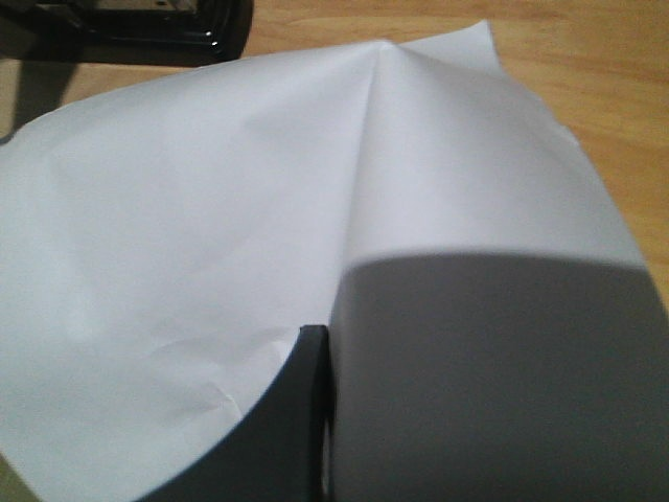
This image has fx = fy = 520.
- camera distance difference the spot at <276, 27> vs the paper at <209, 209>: 3.3in.
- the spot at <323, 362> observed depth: 3.8in.
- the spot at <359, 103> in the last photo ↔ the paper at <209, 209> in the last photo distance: 2.4in.
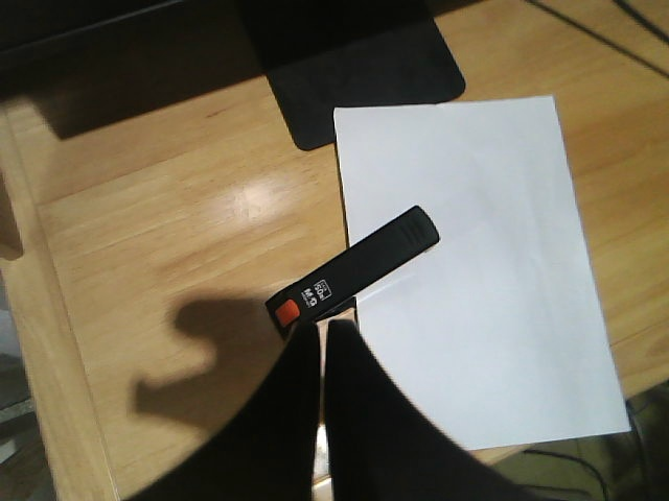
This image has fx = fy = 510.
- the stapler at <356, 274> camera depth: 15.0in.
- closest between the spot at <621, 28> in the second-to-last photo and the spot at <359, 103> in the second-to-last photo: The spot at <359, 103> in the second-to-last photo.
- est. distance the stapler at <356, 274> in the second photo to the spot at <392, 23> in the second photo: 10.6in.
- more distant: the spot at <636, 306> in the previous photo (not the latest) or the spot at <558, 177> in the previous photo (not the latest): The spot at <558, 177> in the previous photo (not the latest).
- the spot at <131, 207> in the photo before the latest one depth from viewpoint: 6.6in.
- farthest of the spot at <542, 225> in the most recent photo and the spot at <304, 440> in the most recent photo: The spot at <542, 225> in the most recent photo.
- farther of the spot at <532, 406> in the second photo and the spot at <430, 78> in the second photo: The spot at <430, 78> in the second photo.
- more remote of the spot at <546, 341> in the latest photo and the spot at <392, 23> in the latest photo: The spot at <392, 23> in the latest photo.
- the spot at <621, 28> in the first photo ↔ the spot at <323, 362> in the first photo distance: 8.0in.
